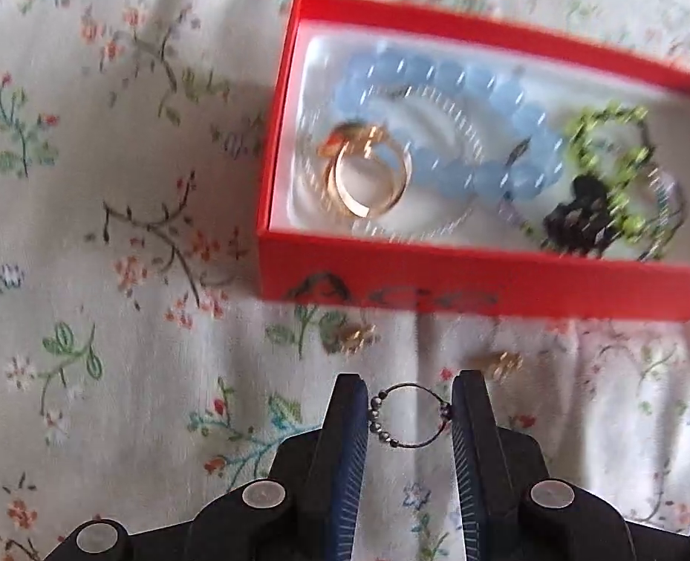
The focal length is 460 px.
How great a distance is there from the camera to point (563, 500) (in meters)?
0.070

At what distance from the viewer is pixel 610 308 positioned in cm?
18.5

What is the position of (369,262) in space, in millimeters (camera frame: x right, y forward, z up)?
(7, 151, 5)

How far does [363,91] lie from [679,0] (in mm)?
335

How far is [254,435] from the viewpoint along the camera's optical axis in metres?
0.168

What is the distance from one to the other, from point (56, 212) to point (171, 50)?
8.4cm

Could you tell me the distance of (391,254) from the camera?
0.145 meters

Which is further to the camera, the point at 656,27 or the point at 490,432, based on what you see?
the point at 656,27

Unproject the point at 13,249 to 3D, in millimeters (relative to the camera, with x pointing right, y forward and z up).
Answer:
(-118, 167, 9)

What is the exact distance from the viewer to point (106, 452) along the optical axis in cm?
15.6

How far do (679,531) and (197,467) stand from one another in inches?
7.13

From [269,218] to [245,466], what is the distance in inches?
3.07

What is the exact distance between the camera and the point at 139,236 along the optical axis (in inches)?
7.06

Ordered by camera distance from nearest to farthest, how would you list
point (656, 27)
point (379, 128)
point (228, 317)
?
point (379, 128)
point (228, 317)
point (656, 27)

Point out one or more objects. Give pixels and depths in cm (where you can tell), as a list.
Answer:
- red box [510, 287]: 16.6 cm
- thin wire ring [410, 414]

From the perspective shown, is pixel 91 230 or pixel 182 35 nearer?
pixel 91 230

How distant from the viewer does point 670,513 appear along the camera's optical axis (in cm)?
17.4

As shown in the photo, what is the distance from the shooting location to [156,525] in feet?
0.498
